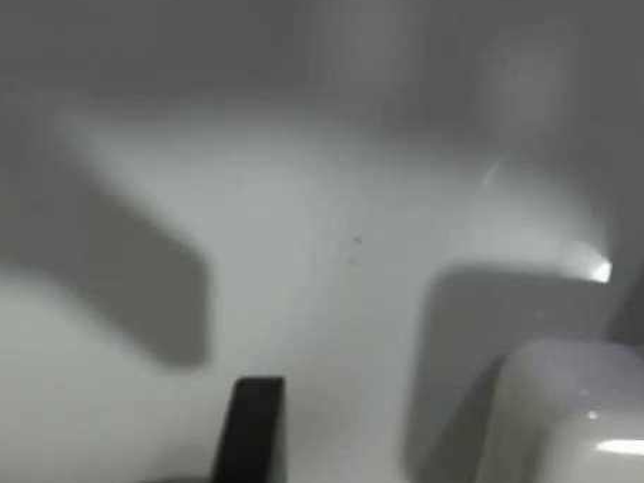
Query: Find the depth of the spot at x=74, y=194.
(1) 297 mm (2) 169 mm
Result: (2)
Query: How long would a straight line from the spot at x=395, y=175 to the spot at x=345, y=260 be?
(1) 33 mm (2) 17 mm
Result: (2)
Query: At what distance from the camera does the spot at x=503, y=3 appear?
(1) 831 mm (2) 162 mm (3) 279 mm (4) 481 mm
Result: (2)
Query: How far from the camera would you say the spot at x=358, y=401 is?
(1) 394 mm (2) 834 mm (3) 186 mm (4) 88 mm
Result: (3)
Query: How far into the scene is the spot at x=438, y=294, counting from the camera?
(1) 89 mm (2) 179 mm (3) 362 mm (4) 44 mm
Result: (2)
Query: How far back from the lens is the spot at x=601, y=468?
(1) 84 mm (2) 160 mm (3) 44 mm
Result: (2)
